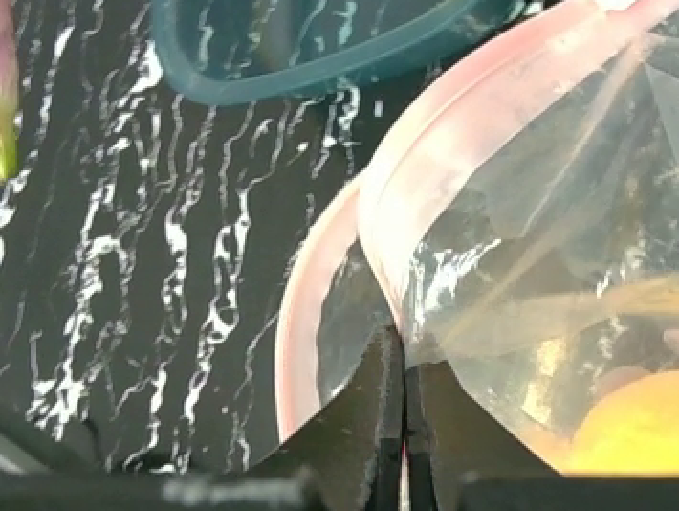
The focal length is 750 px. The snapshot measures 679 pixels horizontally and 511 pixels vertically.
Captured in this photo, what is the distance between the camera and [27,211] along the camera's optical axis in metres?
0.655

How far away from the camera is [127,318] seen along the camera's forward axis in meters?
0.561

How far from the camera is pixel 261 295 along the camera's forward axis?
486 millimetres

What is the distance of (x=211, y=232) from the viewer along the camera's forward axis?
0.522 metres

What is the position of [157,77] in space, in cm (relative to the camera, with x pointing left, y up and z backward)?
(13.6, 13.4, -57.9)

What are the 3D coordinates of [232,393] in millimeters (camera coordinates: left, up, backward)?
(68, -88, -489)

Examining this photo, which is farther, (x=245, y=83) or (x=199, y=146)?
(x=199, y=146)

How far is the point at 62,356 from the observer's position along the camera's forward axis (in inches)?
23.57

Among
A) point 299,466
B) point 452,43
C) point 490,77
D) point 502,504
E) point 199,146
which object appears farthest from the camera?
point 199,146

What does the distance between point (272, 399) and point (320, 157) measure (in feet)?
0.500

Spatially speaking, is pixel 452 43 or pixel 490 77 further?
pixel 452 43

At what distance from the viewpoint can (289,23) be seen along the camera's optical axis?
50.6 cm

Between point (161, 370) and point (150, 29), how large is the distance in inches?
10.32

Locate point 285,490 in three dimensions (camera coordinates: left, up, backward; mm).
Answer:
(3, -11, -37)

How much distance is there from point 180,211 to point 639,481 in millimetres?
526

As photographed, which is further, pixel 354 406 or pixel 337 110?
pixel 337 110

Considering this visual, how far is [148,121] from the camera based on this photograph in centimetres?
57.7

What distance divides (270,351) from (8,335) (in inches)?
11.28

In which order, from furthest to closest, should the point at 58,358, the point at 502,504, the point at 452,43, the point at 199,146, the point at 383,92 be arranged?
the point at 58,358 → the point at 199,146 → the point at 383,92 → the point at 452,43 → the point at 502,504

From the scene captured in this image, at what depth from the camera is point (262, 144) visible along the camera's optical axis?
50.5 cm

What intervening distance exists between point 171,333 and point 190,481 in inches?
20.06

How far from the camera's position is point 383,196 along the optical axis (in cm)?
12.7

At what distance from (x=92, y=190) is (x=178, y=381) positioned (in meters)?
0.182
